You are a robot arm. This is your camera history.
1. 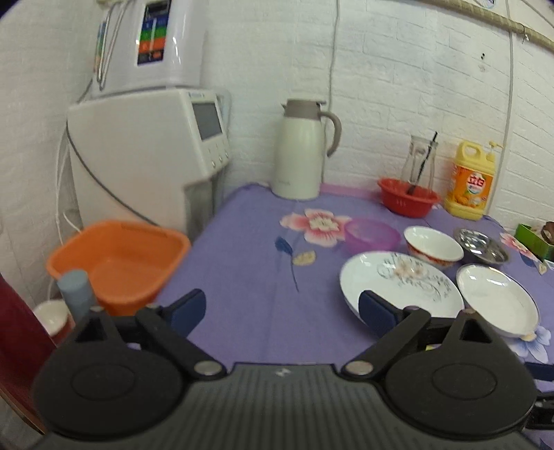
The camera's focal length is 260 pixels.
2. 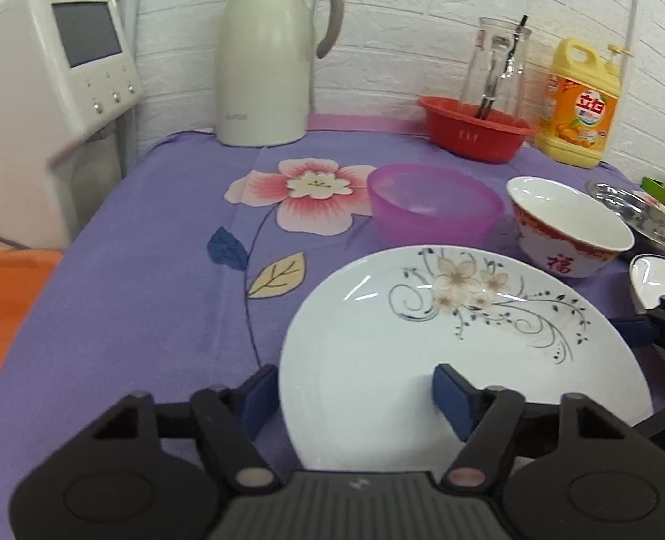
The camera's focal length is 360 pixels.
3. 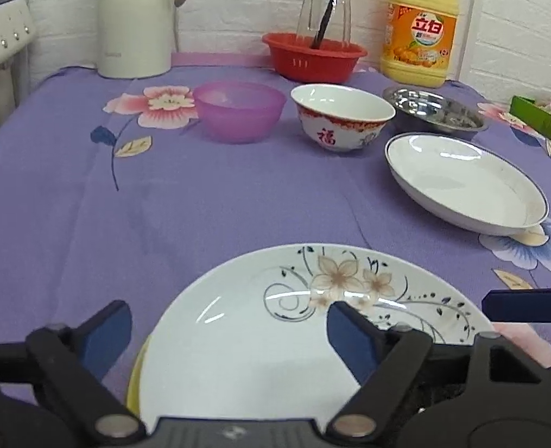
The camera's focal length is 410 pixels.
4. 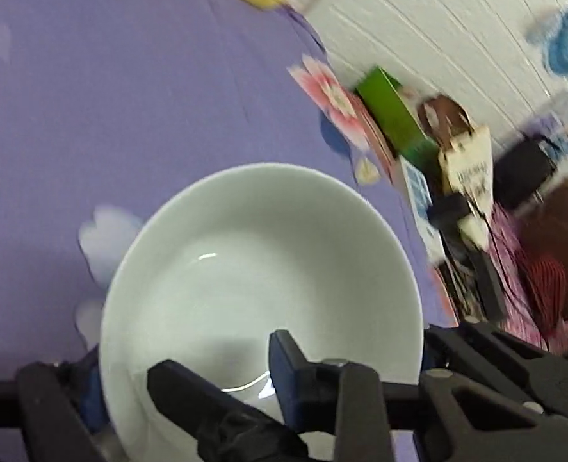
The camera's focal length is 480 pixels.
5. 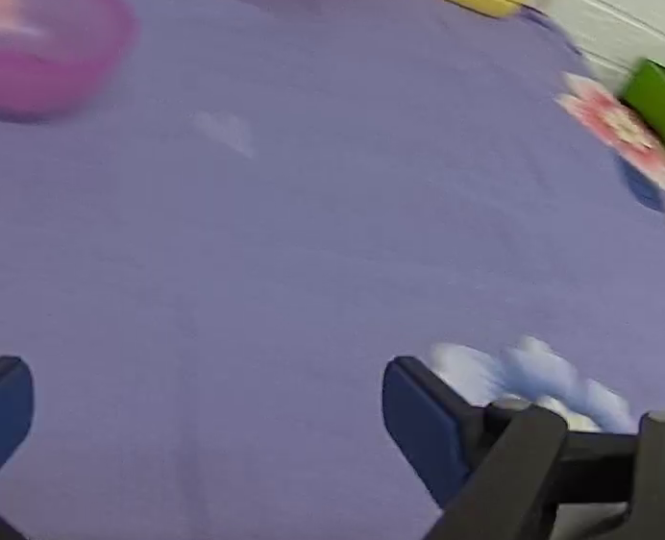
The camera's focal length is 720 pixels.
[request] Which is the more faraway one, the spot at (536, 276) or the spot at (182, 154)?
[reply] spot at (536, 276)
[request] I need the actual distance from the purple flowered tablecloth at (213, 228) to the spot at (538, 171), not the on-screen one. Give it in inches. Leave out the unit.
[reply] 10.7
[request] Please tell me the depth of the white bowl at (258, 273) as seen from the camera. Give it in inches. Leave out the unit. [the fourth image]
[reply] 6.8
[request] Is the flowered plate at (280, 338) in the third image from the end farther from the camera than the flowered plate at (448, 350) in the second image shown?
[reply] yes
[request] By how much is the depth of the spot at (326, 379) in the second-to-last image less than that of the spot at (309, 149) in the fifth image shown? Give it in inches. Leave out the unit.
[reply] 11.0
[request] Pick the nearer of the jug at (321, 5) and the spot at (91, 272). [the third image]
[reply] spot at (91, 272)
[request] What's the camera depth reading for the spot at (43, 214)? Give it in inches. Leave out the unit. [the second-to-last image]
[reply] 9.1
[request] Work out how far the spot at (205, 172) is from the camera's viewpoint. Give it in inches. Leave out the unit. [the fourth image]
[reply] 13.6
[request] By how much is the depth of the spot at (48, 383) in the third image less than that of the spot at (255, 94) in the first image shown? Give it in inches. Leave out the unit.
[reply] 23.8
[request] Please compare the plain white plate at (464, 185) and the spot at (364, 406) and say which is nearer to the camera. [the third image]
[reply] spot at (364, 406)
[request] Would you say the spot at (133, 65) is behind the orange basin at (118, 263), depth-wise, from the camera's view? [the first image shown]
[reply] no
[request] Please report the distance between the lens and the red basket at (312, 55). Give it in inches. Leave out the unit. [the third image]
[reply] 23.6
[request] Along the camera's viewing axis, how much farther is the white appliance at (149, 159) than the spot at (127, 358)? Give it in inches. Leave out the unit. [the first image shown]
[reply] 18.8
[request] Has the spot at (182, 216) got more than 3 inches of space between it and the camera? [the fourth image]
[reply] yes
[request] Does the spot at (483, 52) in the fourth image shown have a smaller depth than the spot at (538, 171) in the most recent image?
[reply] no
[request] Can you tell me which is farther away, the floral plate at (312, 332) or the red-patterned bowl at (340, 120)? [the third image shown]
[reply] red-patterned bowl
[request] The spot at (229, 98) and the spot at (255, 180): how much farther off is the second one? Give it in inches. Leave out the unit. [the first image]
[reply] 4.4
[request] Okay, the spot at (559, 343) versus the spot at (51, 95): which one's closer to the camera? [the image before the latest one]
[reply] spot at (51, 95)
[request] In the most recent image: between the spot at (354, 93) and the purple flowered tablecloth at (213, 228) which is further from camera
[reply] spot at (354, 93)
